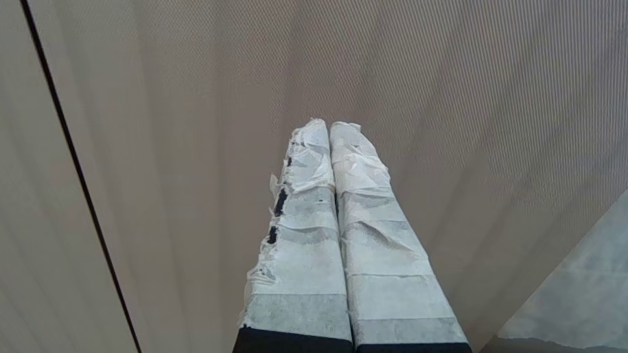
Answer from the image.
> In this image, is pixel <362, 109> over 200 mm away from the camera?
yes
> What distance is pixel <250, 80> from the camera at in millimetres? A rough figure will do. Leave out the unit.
276
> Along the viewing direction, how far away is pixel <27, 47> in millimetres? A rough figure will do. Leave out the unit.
261
